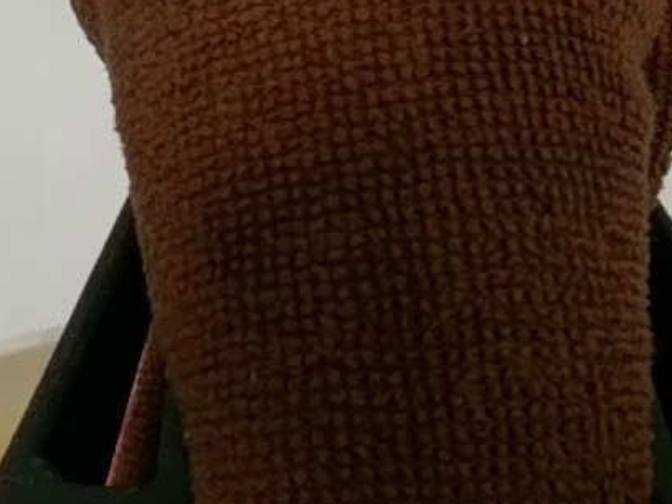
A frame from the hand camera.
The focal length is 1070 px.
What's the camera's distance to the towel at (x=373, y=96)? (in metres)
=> 0.065m
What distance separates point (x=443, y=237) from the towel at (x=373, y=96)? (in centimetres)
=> 1.0cm
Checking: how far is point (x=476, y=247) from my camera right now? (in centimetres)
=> 6.7cm
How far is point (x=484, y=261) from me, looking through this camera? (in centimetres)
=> 6.7cm
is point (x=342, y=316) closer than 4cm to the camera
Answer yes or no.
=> no
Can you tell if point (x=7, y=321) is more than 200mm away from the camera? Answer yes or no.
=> yes
